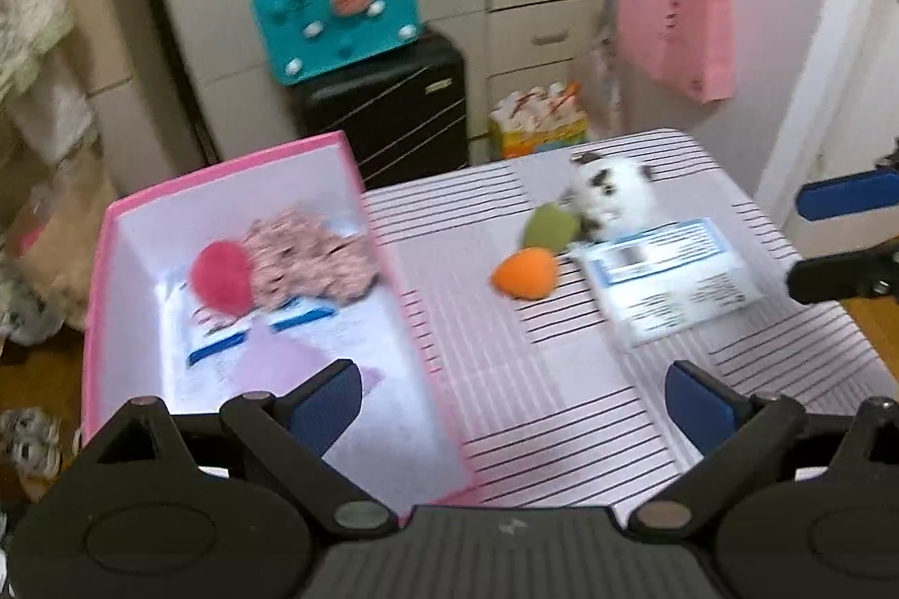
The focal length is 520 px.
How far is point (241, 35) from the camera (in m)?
0.921
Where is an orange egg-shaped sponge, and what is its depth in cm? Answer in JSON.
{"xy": [527, 276], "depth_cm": 40.0}
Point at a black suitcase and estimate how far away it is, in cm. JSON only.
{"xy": [400, 110], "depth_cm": 98.6}
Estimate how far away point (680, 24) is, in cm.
94.5
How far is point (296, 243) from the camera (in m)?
0.386
